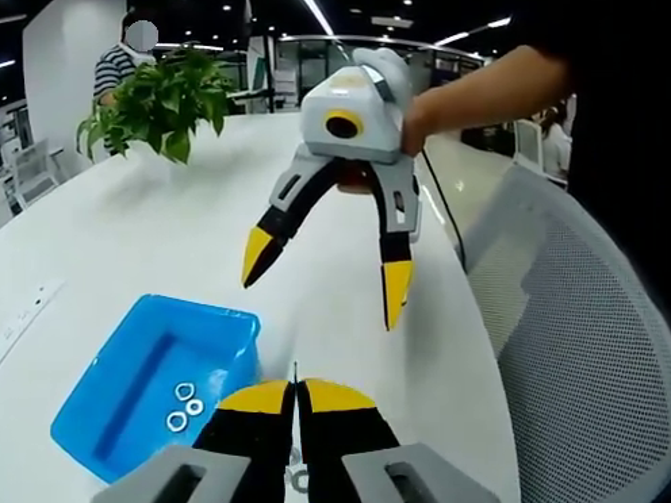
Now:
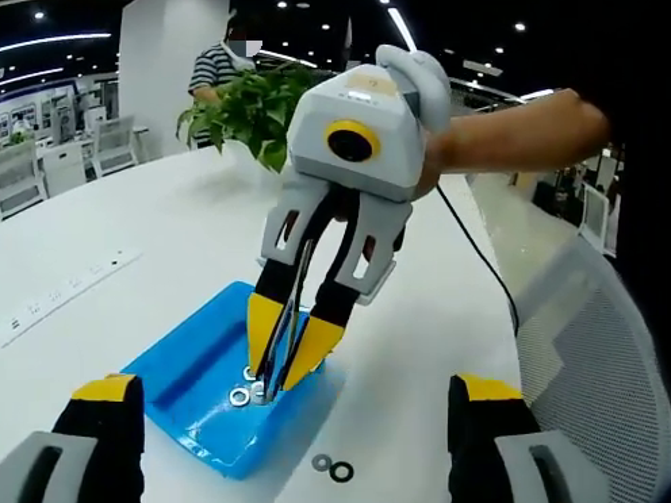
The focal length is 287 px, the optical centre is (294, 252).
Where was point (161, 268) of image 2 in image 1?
[82, 295]
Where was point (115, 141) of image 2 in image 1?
[34, 169]
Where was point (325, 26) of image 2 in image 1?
[226, 7]
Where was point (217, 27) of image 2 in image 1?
[114, 29]
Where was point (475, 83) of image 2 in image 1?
[386, 37]
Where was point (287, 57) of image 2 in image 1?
[190, 45]
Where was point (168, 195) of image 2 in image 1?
[82, 213]
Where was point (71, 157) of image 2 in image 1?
out of view
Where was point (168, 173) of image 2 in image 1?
[81, 190]
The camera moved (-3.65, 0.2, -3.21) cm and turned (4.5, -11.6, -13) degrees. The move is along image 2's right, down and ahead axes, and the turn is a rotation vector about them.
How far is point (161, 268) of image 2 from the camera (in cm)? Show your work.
Match in image 1: (82, 295)
Lens distortion: too large to triangulate
Depth by eye ~ 39.9 cm
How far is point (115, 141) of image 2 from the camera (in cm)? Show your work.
Match in image 1: (34, 169)
Lens distortion: too large to triangulate
Depth by eye ~ 224.1 cm
